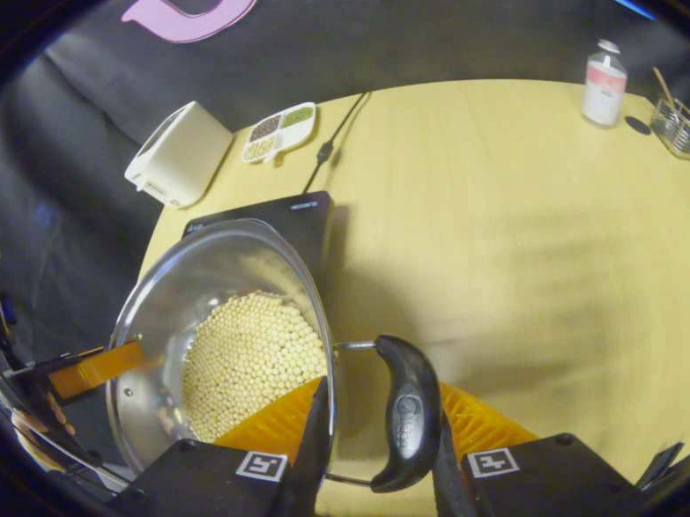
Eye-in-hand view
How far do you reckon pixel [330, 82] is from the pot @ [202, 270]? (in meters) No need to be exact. 0.46
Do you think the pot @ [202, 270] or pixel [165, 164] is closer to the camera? pot @ [202, 270]
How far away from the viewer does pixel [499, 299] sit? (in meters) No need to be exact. 0.25
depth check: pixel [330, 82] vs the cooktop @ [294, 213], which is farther pixel [330, 82]
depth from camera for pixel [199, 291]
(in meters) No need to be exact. 0.25
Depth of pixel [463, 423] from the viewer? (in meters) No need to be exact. 0.09
